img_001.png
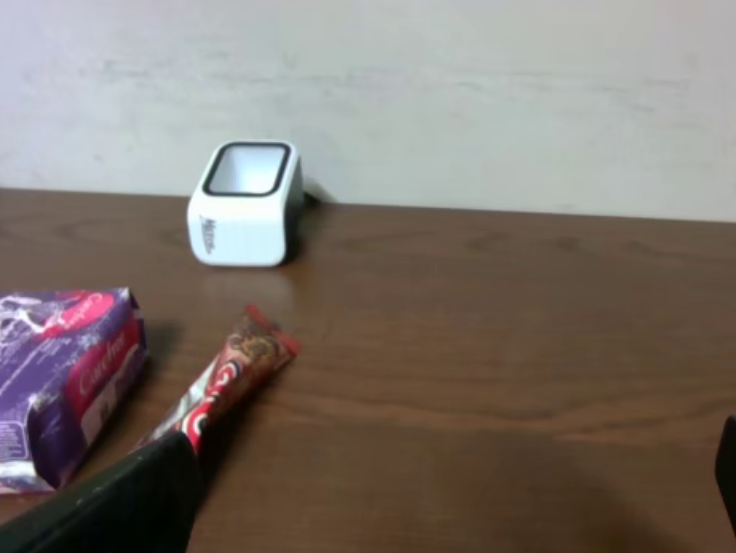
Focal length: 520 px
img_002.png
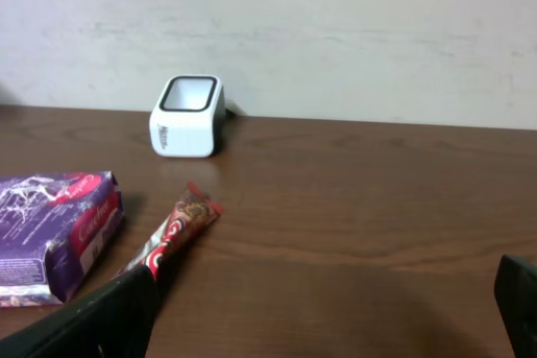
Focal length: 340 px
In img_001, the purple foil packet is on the left.
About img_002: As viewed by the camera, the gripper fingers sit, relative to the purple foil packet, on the right.
